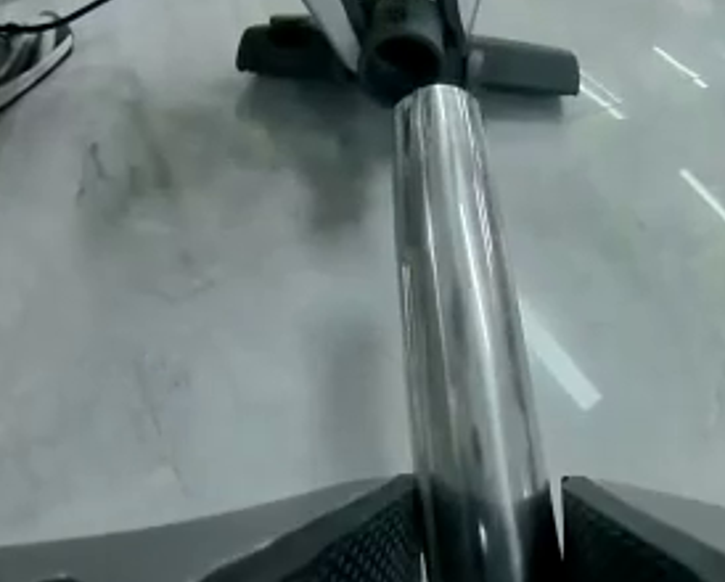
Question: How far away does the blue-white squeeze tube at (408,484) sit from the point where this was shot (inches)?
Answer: Can't see any blue-white squeeze tube

Question: Who's closer to the camera, the tube at (456,329) or the spot at (612,56)?
Answer: tube at (456,329)

